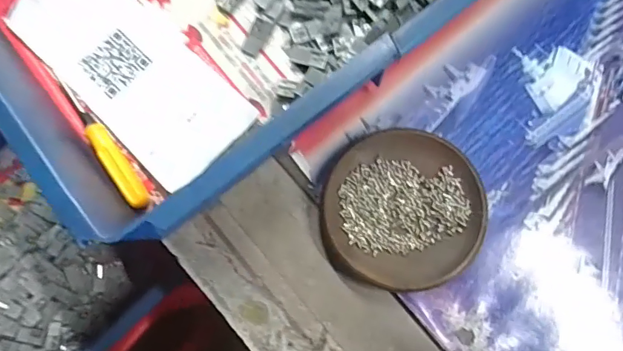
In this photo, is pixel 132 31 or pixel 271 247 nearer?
pixel 271 247

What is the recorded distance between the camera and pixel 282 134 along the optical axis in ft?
0.891

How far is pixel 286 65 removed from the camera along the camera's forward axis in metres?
0.353

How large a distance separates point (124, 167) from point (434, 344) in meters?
0.256

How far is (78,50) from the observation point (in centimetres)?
36.7

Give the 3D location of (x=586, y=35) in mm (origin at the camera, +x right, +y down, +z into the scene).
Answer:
(220, -112, 353)

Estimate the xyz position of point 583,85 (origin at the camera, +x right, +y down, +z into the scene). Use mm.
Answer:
(213, -70, 345)

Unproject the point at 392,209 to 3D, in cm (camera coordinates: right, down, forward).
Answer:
(5.9, 2.5, 32.5)

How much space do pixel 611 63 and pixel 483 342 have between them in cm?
23.9

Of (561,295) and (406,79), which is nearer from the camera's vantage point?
(561,295)

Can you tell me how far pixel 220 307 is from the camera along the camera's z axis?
32.3cm

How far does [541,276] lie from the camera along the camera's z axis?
1.029 feet

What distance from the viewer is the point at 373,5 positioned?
0.341 metres

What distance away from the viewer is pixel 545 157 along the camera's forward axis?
0.334 meters

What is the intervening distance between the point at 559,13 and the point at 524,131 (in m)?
0.104

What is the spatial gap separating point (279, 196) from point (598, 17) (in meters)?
0.291

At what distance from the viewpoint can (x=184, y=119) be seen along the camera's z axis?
34.6 cm

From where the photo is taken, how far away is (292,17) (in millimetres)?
360

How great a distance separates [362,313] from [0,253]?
0.405 meters

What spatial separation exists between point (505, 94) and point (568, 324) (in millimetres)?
175

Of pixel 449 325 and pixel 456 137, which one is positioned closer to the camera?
pixel 449 325
